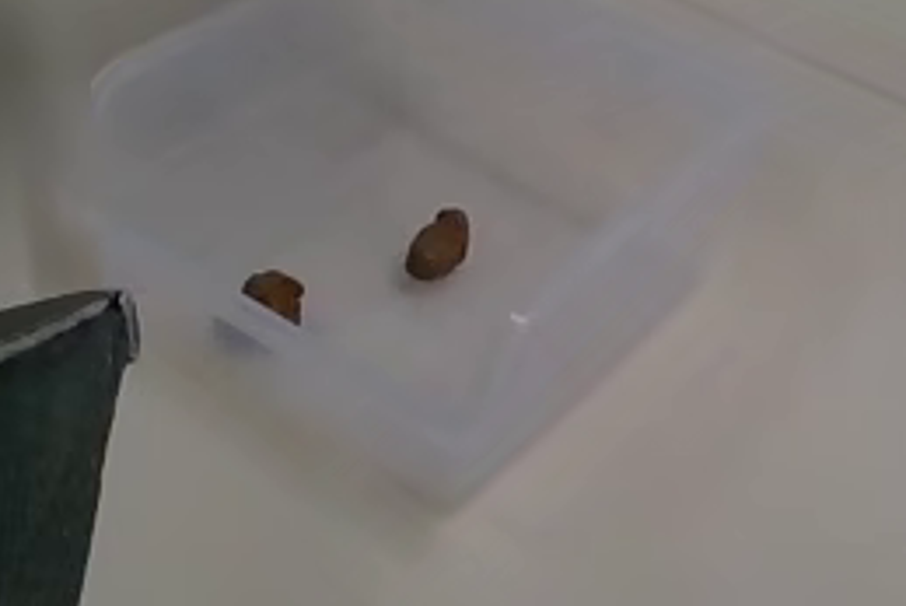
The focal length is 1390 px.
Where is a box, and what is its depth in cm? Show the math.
Position in the image: (295, 131)
Opposite edges: (109, 69), (667, 311)
Apparent size = √((667 − 109)² + (311 − 69)²) = 608 px
Real size ≈ 14.7 cm
Distance = focal length × real size ÷ apparent size = 1390 × 14.7 ÷ 608 = 33.6 cm
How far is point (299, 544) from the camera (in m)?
0.246
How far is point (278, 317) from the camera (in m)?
0.283
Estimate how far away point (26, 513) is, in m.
0.081
